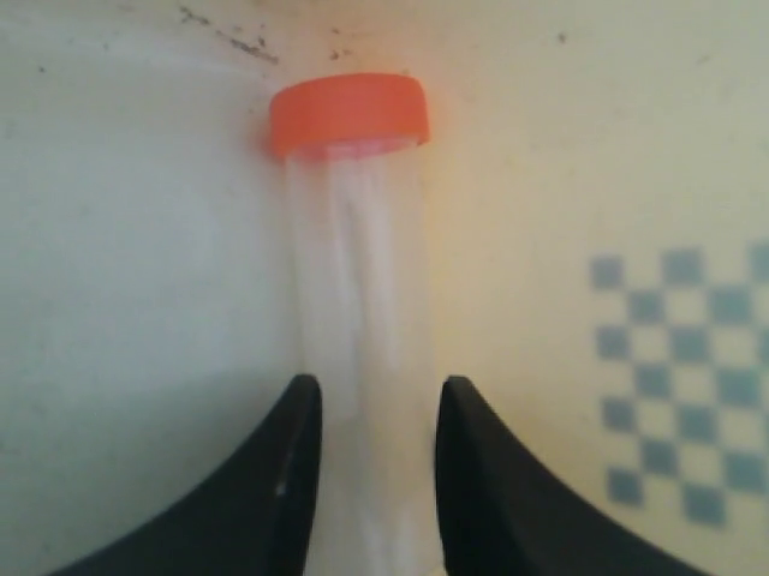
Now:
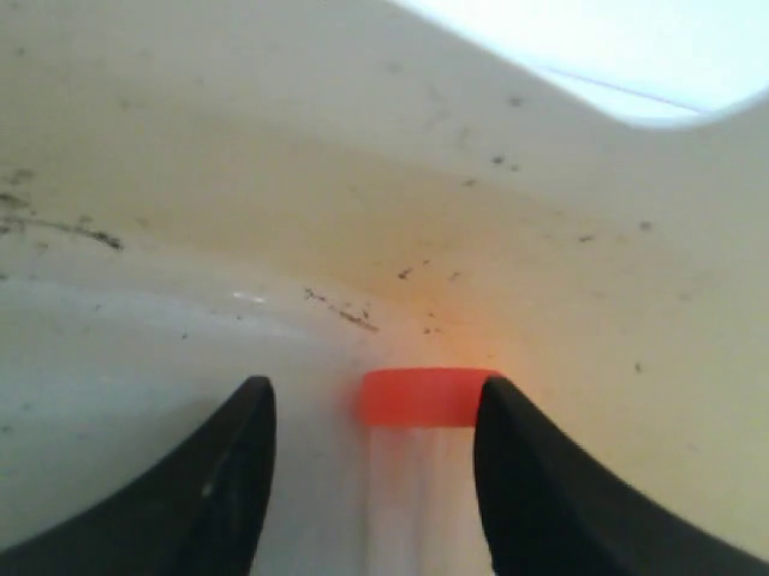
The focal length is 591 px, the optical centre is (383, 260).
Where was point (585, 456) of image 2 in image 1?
on the gripper
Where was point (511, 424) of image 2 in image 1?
on the gripper
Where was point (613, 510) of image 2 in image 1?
on the gripper
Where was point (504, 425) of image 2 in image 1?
on the gripper
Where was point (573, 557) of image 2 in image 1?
on the gripper
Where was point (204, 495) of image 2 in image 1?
on the gripper
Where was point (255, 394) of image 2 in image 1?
on the gripper
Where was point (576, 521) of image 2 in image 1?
on the gripper
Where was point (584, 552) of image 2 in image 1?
on the gripper
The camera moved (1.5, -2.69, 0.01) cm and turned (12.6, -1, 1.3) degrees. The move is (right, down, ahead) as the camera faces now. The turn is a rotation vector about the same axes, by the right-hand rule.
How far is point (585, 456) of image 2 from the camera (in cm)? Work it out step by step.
Same point in image 1: it moves with the camera, so can't triangulate
Depth: about 8.8 cm
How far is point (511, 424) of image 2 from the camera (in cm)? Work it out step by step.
Same point in image 1: it moves with the camera, so can't triangulate
Depth: about 9.8 cm
